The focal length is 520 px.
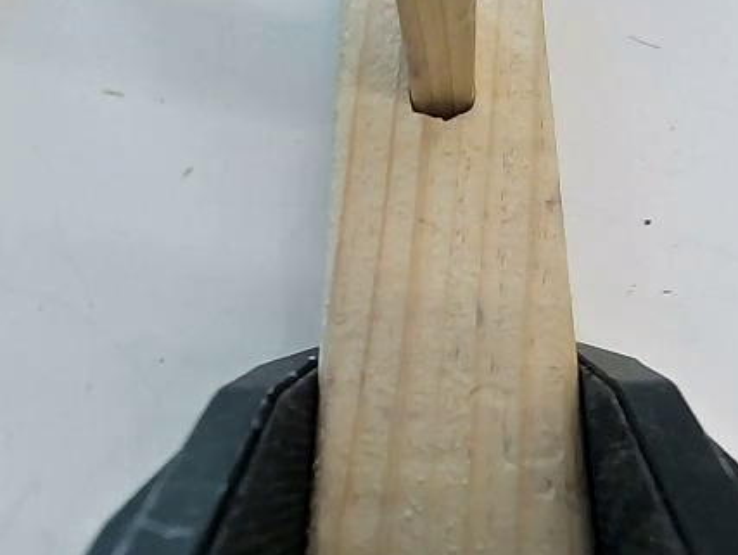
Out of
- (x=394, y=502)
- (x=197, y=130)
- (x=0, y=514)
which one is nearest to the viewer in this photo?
(x=394, y=502)

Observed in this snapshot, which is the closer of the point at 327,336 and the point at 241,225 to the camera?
the point at 327,336

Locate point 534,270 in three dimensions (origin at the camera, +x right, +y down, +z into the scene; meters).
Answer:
(0.028, -0.001, 0.087)

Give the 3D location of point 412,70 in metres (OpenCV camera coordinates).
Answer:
(0.008, -0.037, 0.100)

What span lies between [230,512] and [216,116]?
93mm

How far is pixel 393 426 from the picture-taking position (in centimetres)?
7.9

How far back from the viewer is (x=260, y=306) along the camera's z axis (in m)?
0.106

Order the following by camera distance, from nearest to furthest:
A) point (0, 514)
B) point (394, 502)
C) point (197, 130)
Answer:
point (394, 502), point (0, 514), point (197, 130)

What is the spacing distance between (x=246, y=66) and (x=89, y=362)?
7.3cm

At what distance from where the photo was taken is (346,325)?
0.286 ft

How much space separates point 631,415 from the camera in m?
0.063

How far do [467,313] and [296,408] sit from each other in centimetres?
3.1

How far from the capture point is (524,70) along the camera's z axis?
106 mm

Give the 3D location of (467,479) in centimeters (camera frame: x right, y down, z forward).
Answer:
(1.4, 3.0, 7.4)

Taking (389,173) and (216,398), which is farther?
(389,173)

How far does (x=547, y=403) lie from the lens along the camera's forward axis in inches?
3.03

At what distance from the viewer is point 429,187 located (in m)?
0.097

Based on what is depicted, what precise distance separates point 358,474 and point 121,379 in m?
0.052

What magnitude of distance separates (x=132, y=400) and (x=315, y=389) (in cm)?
3.9

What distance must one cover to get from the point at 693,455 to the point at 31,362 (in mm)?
113

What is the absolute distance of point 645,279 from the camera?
10.0cm

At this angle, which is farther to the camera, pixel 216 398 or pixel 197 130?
pixel 197 130

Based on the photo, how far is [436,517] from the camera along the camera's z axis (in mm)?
72
